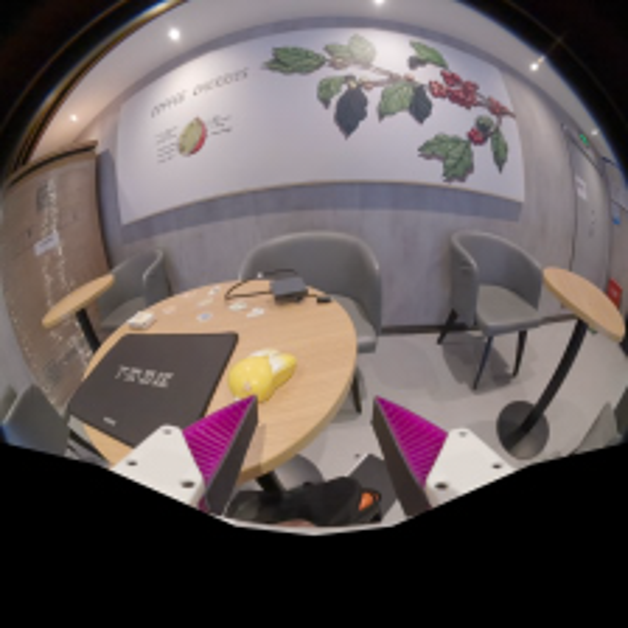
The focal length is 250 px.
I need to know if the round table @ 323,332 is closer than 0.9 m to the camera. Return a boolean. true
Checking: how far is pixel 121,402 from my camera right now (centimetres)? Close to 25.7 cm.
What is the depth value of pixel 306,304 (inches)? Depth: 19.6 in.
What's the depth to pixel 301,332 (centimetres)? Depth: 41.0 cm.
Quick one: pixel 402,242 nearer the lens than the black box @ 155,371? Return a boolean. false
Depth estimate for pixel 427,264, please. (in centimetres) About 142.6 cm from the camera.
